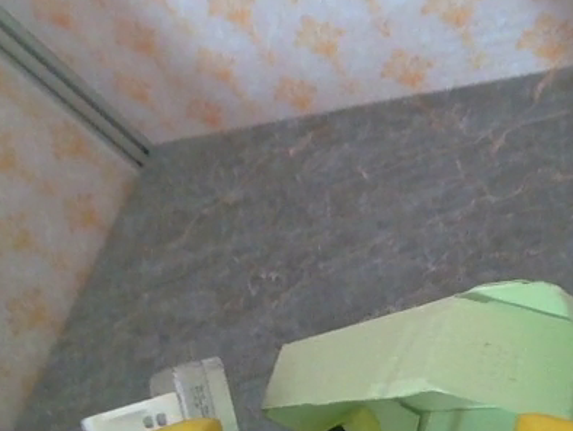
viewer distance to the point at (381, 322) (mm)	237
the point at (285, 300) observed depth (mm)	543
the point at (549, 127) depth value (mm)	484
real distance the point at (374, 334) to the point at (149, 198) (mm)	584
the point at (374, 334) or the point at (67, 51) in front	point at (374, 334)
the point at (149, 198) distance from viewpoint (mm)	774
the point at (549, 127) to the point at (381, 322) dist (mm)	338
the point at (214, 121) camera depth (mm)	760
